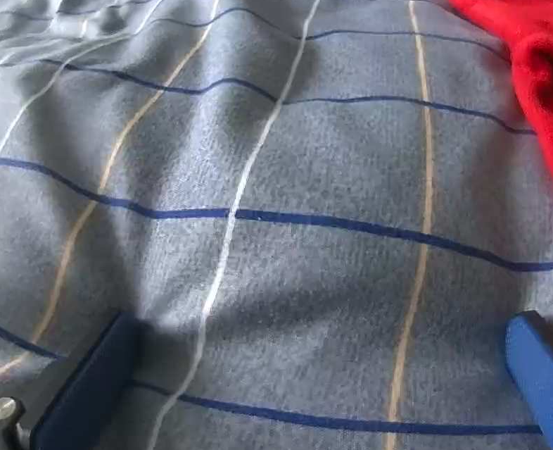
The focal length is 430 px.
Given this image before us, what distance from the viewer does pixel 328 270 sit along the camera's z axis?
3.64 inches

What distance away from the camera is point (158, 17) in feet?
0.649

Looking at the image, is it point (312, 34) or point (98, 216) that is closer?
point (98, 216)

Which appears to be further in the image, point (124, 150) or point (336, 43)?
point (336, 43)

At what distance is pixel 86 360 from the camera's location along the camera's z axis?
79 mm

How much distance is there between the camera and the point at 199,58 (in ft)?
0.514

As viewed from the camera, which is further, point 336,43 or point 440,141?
point 336,43

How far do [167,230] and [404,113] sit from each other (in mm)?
78

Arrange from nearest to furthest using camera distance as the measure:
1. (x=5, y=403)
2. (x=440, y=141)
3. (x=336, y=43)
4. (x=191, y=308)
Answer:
(x=5, y=403)
(x=191, y=308)
(x=440, y=141)
(x=336, y=43)

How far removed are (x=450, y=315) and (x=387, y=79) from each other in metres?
0.090

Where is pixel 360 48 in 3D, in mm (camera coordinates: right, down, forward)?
(32, -68, 157)

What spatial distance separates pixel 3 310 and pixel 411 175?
110 mm

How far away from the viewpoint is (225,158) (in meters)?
0.117

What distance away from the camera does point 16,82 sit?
0.151 meters

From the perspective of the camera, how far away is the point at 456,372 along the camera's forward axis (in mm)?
77

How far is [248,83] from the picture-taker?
0.140 m

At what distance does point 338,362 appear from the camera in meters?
0.081

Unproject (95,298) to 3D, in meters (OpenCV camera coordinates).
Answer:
(-0.042, 0.017, 0.093)

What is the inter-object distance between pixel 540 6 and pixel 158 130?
0.184 m

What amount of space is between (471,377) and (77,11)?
28.4cm

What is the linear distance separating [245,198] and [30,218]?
0.062 metres

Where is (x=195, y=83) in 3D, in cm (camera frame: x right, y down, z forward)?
(-2.9, -4.9, 14.4)

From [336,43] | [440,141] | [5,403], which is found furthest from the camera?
[336,43]
